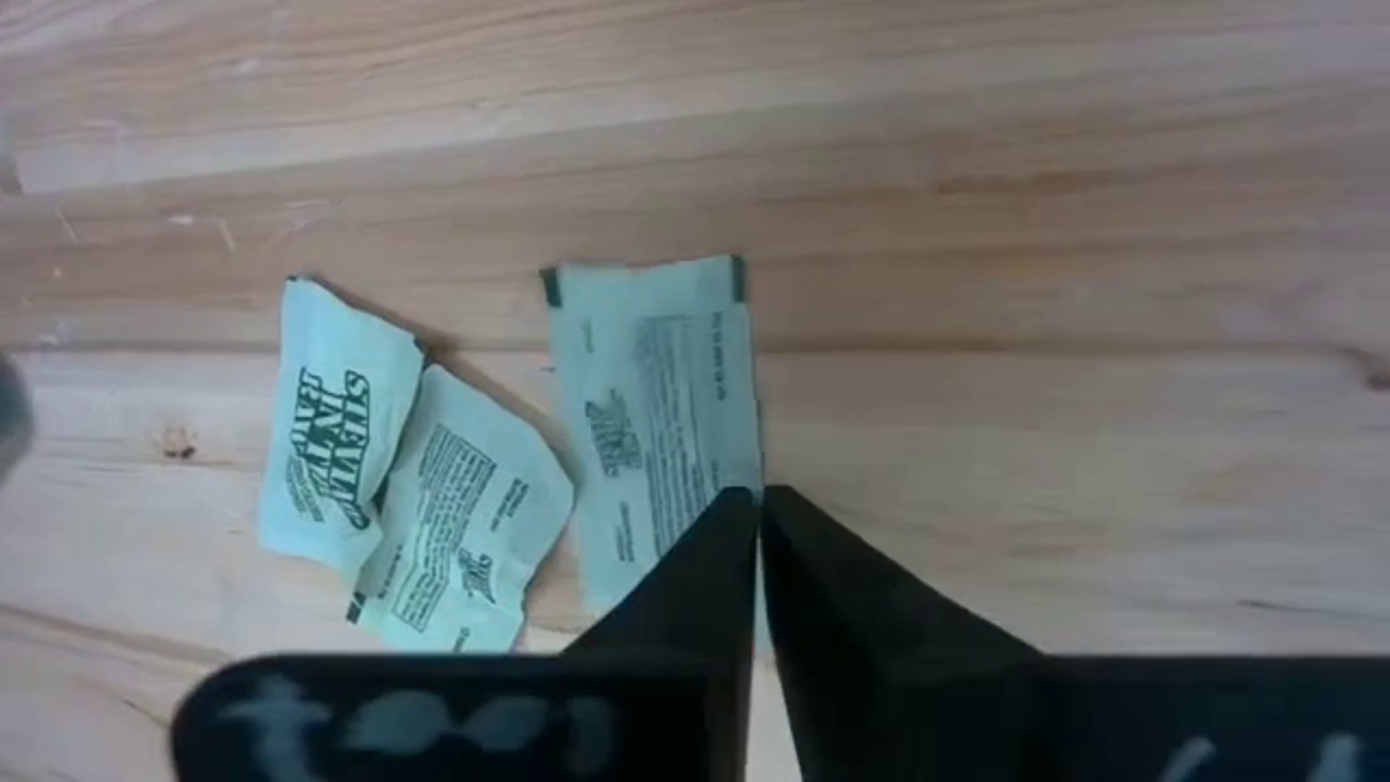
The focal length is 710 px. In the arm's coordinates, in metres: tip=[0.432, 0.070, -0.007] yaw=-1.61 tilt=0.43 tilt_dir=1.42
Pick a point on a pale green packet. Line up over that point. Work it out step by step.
Pale green packet: at (350, 357)
Going straight down, the gripper lands at: (765, 522)
Offset right in the picture ≈ -0.076 m
Offset up in the picture ≈ 0.021 m
Picture right, in the arm's axes = (cos(yaw), sin(yaw)) = (cos(-1.61), sin(-1.61)) = (-0.039, -0.999)
Picture up, in the arm's axes = (-sin(yaw), cos(yaw)) = (0.999, -0.039)
Move = offset right * picture right + offset up * picture up = -0.076 * (-0.039, -0.999) + 0.021 * (0.999, -0.039) = (0.024, 0.075) m
New position = tip + move = (0.432, 0.070) + (0.024, 0.075) = (0.456, 0.145) m
Distance to move = sqrt(0.024^2 + 0.075^2) = 0.079 m
Lined up to begin with (within 0.02 m)? 0.079 >= 0.02, so no
